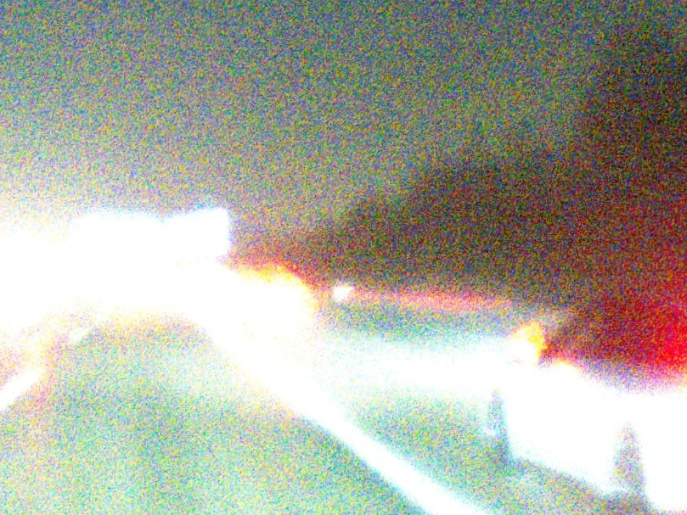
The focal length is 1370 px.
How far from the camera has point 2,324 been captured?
31713 mm

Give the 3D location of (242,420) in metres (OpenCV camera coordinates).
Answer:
(-1.09, 1.68, 14.79)

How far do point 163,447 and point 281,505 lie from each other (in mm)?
3307

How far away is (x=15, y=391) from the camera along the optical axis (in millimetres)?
17981

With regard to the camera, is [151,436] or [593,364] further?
[151,436]

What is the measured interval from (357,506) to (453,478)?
109 centimetres

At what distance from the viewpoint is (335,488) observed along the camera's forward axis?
32.7 feet

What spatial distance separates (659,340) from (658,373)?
264 mm

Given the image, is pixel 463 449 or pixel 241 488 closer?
pixel 241 488

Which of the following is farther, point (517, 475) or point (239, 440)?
point (239, 440)

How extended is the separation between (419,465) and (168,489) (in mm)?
2453

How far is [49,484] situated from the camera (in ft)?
32.1

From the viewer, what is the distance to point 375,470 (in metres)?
11.2

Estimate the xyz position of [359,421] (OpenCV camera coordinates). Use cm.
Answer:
(15, 160, 1420)

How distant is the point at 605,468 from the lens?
8925 millimetres

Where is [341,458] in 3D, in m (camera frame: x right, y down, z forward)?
(-0.02, 1.63, 11.71)

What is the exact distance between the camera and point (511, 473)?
1068cm

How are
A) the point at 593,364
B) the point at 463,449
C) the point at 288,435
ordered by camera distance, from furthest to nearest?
1. the point at 288,435
2. the point at 463,449
3. the point at 593,364

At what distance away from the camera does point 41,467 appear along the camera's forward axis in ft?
35.7

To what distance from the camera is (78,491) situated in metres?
9.54

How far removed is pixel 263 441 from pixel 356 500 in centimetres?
326

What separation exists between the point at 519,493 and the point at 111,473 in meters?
3.05

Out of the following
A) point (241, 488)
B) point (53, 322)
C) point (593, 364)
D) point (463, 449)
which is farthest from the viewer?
point (53, 322)
